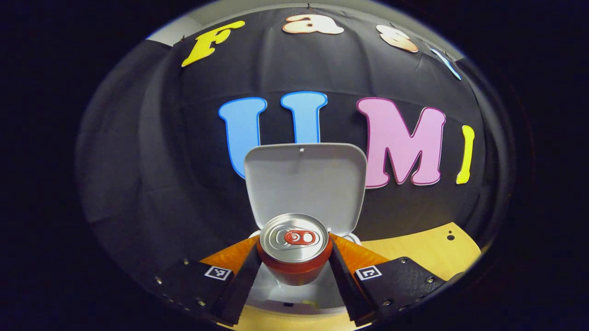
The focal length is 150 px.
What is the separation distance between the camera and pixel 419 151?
0.35 m

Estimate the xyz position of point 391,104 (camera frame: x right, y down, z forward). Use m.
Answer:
(0.299, -0.226, 0.340)

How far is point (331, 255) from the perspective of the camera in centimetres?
10.7

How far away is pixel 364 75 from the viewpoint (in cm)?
33.5

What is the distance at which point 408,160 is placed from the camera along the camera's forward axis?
1.225 feet

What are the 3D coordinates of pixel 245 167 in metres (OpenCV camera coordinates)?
(-0.079, -0.002, 0.231)

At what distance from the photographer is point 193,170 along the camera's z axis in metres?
0.51

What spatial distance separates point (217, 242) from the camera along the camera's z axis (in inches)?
24.74

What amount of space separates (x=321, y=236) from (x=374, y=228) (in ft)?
1.69

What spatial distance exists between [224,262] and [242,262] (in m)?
0.01

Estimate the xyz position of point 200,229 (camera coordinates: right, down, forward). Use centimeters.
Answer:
(-47.5, 34.8, 57.5)

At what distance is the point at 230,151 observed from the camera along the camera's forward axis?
45.1 centimetres

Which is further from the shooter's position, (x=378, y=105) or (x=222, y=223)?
(x=222, y=223)

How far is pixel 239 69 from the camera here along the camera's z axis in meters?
0.37

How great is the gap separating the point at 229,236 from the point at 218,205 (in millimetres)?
203

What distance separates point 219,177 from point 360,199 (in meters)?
0.48

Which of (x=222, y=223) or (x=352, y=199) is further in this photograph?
(x=222, y=223)

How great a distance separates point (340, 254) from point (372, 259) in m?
0.03

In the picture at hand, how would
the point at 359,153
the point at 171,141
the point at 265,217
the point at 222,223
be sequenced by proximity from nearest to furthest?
the point at 359,153
the point at 265,217
the point at 171,141
the point at 222,223

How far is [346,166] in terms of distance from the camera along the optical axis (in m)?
0.21

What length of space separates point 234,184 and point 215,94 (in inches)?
14.97

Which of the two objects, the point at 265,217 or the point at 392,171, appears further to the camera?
the point at 392,171

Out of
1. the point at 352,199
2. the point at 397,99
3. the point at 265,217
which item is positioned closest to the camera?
the point at 352,199
